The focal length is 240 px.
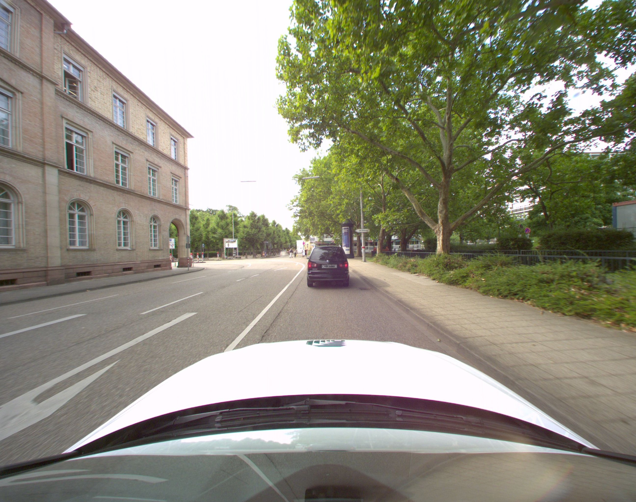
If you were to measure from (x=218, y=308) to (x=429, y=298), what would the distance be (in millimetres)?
5717

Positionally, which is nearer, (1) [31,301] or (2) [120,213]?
(1) [31,301]

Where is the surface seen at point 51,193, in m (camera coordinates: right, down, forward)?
(-13.35, -2.76, 11.74)

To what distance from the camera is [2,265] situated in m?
9.93

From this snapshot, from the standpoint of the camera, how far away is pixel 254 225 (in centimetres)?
4848

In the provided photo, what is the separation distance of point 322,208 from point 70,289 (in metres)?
23.8

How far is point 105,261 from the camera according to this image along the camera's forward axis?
14.9 m

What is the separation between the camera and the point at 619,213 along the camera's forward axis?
14.0 meters

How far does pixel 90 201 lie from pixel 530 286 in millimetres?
20792

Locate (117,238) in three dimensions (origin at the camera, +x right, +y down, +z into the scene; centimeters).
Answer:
(-1376, -77, 1598)

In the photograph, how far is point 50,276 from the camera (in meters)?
11.5

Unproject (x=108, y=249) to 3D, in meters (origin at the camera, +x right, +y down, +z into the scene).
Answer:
(-13.68, 0.02, 15.22)

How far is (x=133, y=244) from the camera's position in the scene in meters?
17.3

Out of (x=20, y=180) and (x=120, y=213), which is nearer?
(x=20, y=180)

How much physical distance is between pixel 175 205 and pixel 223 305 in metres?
19.8

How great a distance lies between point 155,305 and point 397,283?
8.03 metres

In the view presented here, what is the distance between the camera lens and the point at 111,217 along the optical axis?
15567 mm

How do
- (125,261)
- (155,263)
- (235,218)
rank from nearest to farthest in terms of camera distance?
(125,261) < (155,263) < (235,218)

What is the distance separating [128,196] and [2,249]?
26.3ft

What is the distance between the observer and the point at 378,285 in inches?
358

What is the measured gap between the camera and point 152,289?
968cm

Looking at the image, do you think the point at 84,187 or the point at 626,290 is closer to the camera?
the point at 626,290

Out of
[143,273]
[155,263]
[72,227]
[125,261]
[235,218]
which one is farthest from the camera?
[235,218]
